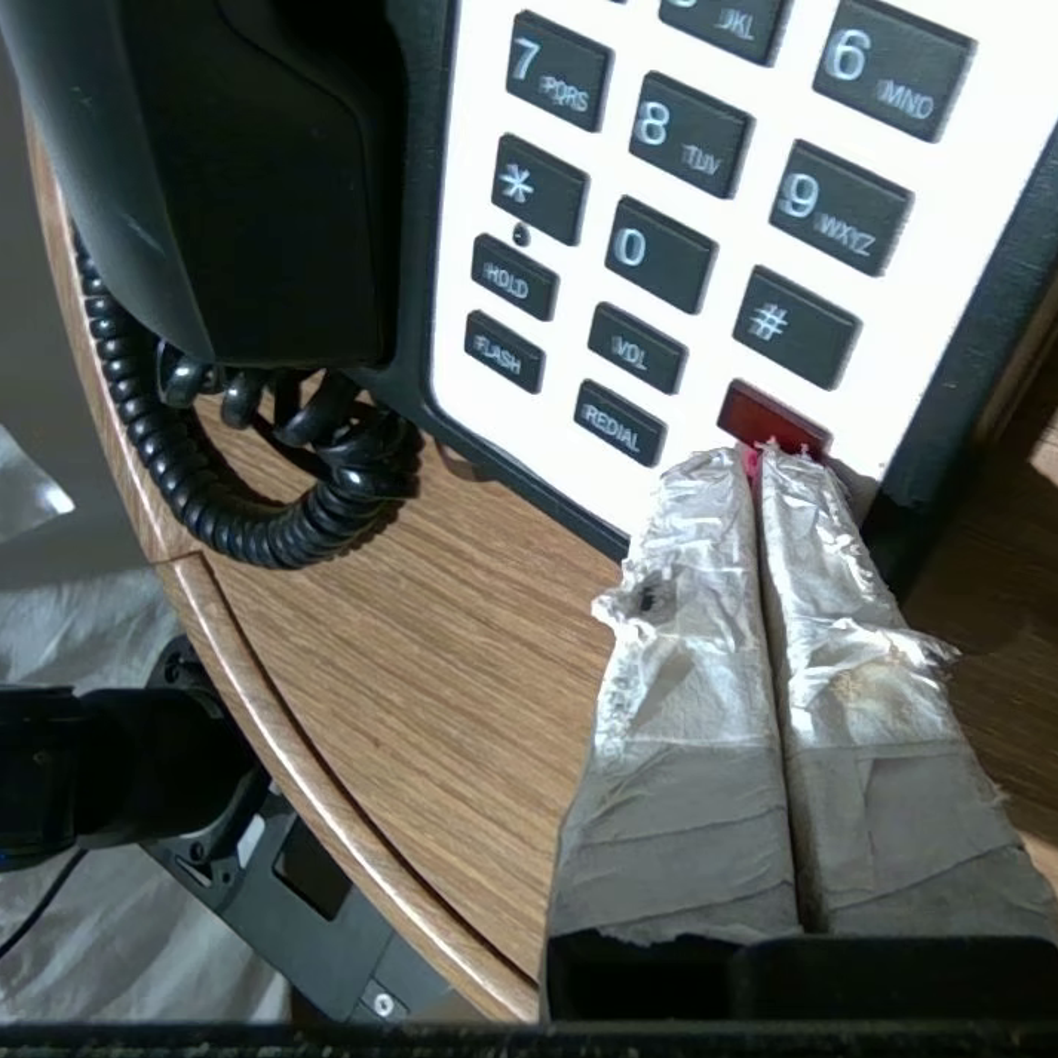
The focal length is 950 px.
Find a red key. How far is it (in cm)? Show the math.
Location: (770, 416)
Edges: (724, 400), (824, 461)
Span in pixels = sqrt((824 - 724)**2 + (461 - 400)**2) = 117 px
Real span ~ 1.5 cm
Distance = focal length * real span / span in pixels = 950 * 1.5 / 117 = 12.2 cm
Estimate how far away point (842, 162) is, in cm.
10.1
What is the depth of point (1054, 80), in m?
0.087
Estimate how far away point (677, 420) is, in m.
0.128
